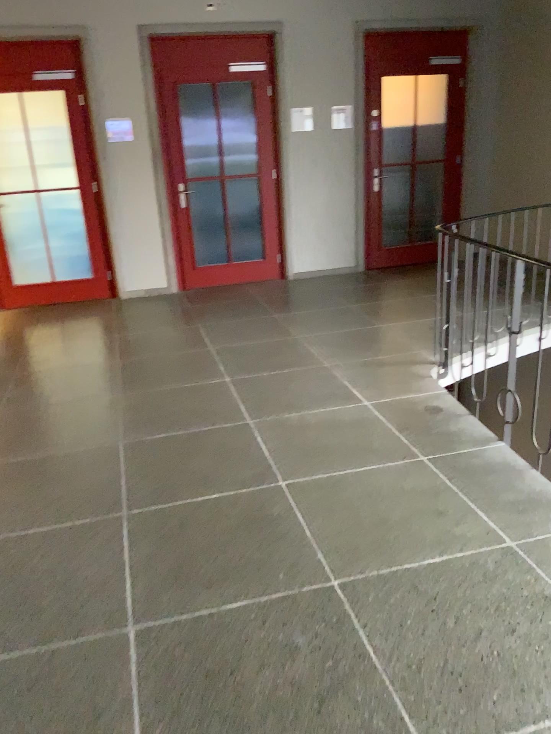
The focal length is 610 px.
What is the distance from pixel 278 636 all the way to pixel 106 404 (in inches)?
83.9

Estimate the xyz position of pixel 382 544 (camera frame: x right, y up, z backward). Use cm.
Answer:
(40, -69, -227)

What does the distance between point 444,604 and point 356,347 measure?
258 centimetres

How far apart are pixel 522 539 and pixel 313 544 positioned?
77 cm

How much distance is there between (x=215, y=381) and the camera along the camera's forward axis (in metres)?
3.91

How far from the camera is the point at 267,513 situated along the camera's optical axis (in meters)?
2.51

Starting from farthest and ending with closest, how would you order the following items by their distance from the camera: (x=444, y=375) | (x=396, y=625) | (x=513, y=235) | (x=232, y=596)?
(x=513, y=235) → (x=444, y=375) → (x=232, y=596) → (x=396, y=625)

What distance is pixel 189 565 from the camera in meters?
2.22

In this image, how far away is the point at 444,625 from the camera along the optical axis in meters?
1.89

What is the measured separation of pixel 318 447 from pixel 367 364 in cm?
119

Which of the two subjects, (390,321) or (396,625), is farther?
(390,321)

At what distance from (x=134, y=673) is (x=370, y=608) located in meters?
0.75

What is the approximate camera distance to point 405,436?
10.2 ft

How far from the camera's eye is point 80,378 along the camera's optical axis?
409 cm

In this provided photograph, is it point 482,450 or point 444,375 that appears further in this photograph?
point 444,375

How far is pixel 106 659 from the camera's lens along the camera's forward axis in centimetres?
182

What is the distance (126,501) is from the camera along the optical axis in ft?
8.65

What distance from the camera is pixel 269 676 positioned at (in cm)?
174

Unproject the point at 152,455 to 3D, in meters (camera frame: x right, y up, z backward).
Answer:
(-0.60, -0.48, -3.01)

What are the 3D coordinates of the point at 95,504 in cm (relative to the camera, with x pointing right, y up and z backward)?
(-77, -63, -263)

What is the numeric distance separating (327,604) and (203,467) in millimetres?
1063

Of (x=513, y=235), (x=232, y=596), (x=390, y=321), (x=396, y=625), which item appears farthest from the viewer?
(x=390, y=321)

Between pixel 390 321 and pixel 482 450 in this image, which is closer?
pixel 482 450
